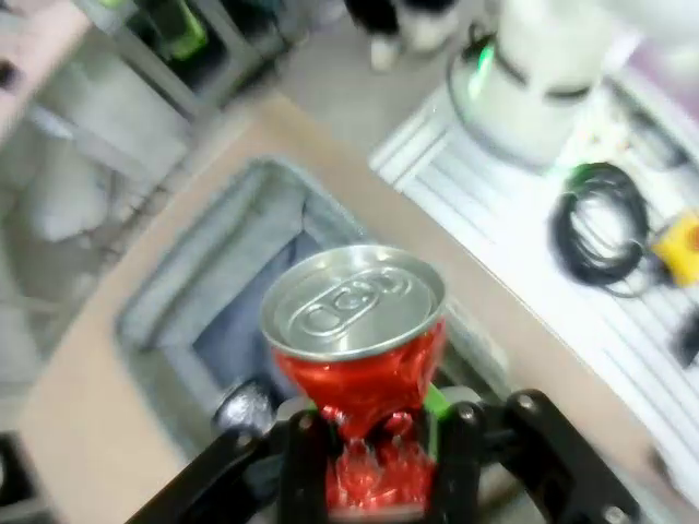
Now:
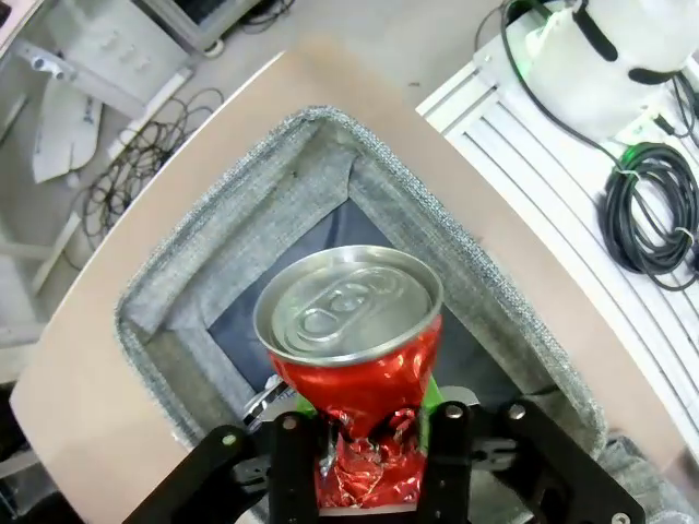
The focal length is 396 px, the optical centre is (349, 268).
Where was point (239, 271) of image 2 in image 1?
[216, 294]
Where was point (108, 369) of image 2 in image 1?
[110, 385]
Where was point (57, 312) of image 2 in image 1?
[68, 338]
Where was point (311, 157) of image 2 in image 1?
[269, 196]
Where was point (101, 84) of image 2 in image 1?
[109, 150]
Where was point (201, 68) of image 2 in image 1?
[202, 136]
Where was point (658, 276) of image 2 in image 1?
[610, 286]
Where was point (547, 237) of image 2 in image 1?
[498, 261]
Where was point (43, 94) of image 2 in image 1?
[56, 161]
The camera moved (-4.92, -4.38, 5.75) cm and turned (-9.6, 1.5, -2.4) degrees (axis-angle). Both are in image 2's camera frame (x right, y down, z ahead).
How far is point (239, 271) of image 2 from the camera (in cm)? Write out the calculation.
Match in image 1: (216, 294)
Lens distortion: small
With the camera's turn undone = (216, 294) rotated by (9.6, -1.5, 2.4) degrees = (204, 222)
Parallax in y = 222 - 271 = -49 px
Pixels from centre = 222 - 268 = -46 px
Depth = (focal length * move down - pixels from centre * move ahead) / parallax = (396 * (-4.38) - (-46) * 5.75) / (-49) = (-1734.48 - (-264.5)) / (-49) = -1469.98 / (-49) = 30.0 cm
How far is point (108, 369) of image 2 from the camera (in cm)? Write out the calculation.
Match in image 1: (110, 385)
Lens distortion: too large to triangulate
Depth: about 34.1 cm
